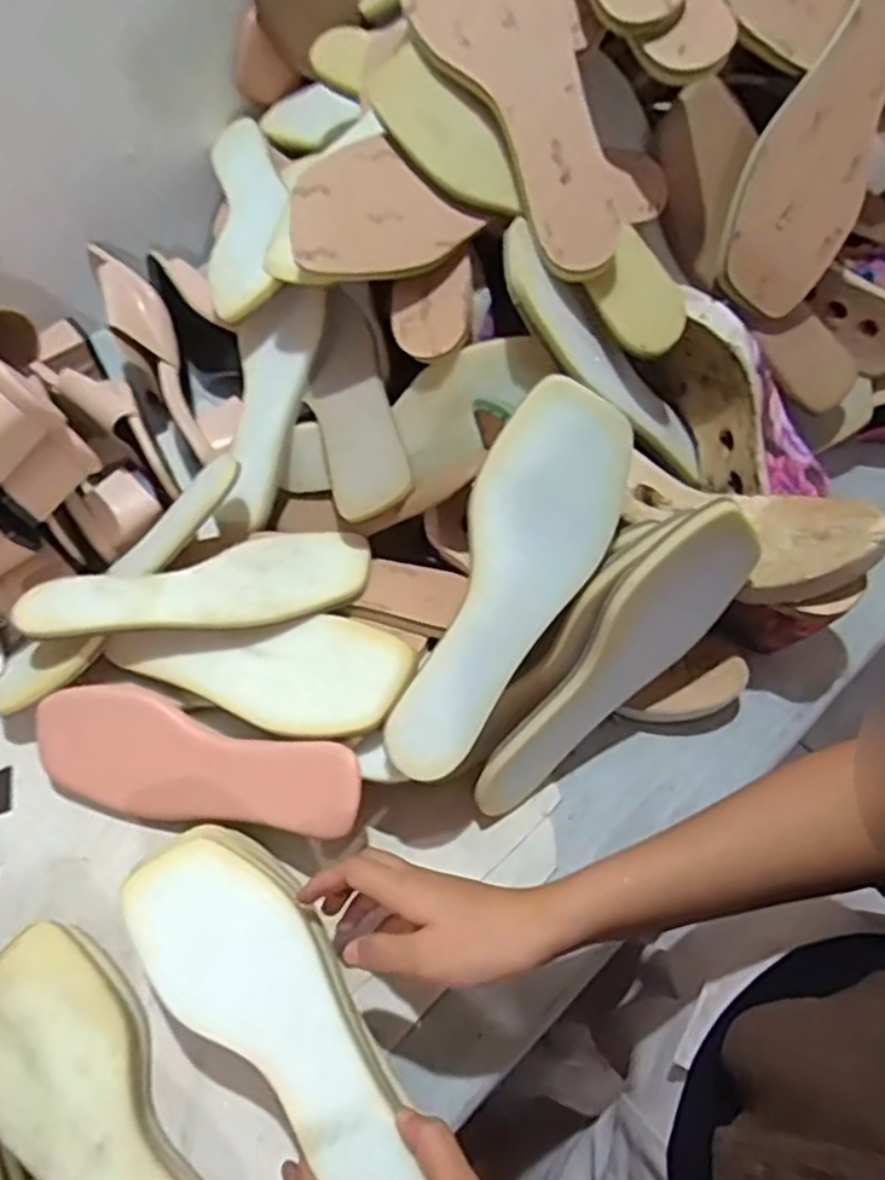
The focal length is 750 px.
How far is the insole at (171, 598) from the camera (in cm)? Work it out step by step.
Endpoints: (19, 631), (371, 555)
True size ≈ 24.8 cm
Size in the image = sqrt((371 - 19)^2 + (631 - 555)^2) = 360 px
Depth = focal length * true size / size in the image = 750 * 24.8 / 360 = 51.7 cm
